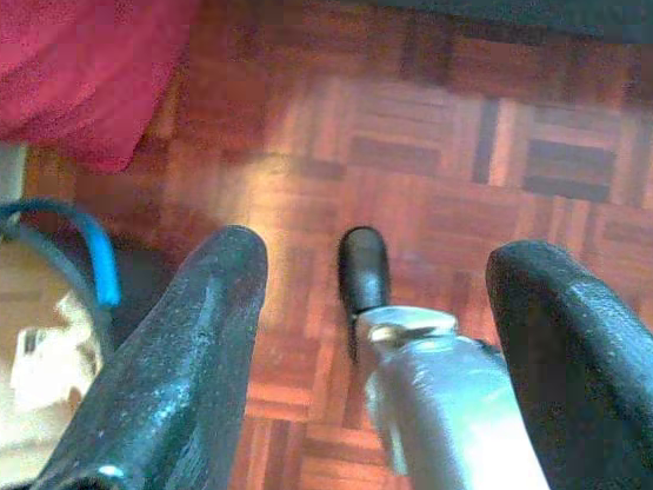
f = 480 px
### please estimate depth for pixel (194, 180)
694mm

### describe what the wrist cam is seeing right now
The camera looks down past black and silver gripper fingers at a reddish-brown wooden parquet floor. There's red cloth at the top left, and a blue curved cable or tube with some pale items along the left edge. The image is a bit blurry and grainy.

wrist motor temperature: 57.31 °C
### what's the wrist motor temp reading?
The wrist motor temperature reads 57.31 °C.

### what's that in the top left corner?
It looks like a piece of red or pinkish-red fabric.

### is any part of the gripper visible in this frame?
Yes, its fingers are in view.

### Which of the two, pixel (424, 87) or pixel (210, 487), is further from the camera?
pixel (424, 87)

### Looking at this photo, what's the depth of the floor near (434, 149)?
672mm

